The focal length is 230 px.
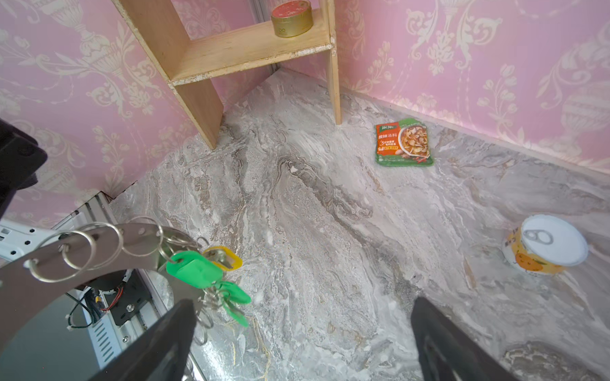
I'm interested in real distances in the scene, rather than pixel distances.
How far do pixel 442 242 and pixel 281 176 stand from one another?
0.371 meters

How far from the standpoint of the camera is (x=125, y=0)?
1.343ft

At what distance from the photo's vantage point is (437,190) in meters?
0.494

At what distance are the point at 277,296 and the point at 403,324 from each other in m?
0.216

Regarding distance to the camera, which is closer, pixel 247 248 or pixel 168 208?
pixel 247 248

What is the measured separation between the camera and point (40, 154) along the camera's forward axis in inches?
5.79

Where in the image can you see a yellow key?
[226, 256]

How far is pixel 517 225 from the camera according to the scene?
0.431 meters

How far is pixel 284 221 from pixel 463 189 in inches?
15.09

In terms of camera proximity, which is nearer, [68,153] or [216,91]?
[68,153]

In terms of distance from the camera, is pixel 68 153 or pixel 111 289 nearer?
pixel 111 289

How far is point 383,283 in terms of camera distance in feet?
1.367

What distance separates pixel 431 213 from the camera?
0.469 m

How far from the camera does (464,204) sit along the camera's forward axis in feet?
1.537

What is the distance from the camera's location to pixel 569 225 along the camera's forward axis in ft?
1.172

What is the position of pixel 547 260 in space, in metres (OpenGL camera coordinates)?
(0.349, -0.094, -0.343)

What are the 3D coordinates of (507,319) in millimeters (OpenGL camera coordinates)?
(305, -182, -362)

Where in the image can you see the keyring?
[138,243]

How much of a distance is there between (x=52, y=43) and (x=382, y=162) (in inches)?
30.78
